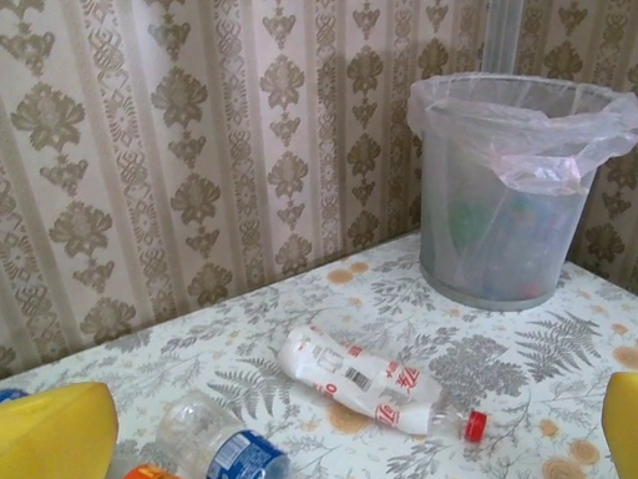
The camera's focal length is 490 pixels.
<question>Where along the depth axis is the red cap at pixel <476, 427>, counting from the camera?
A: 0.485 m B: 0.803 m</question>
<answer>A</answer>
<question>Give me the range from the camera to the bin at pixel <510, 205>.
A: 0.265 m B: 1.271 m C: 0.121 m D: 0.580 m</question>
<answer>D</answer>
<question>Compare point <320, 339> with point <171, 420>: which one is closer to the camera?
A: point <320, 339> B: point <171, 420></question>
<answer>B</answer>
<question>depth of point <259, 418>
A: 0.535 m B: 0.889 m C: 0.322 m</question>
<answer>A</answer>
<question>What distance is point <568, 424> from the camera at?
A: 0.361 m B: 0.509 m C: 0.718 m D: 1.013 m</question>
<answer>B</answer>
<question>Let me know the depth of point <466, 185>.
A: 0.300 m B: 0.151 m C: 0.594 m D: 0.076 m</question>
<answer>C</answer>
<question>Let me know whether point <614, 96> is farther from the camera than 1 m.
A: No B: Yes</question>
<answer>A</answer>
<question>Looking at this photo, what's the depth of point <241, 119>?
A: 0.642 m B: 0.183 m C: 1.204 m D: 0.343 m</question>
<answer>A</answer>
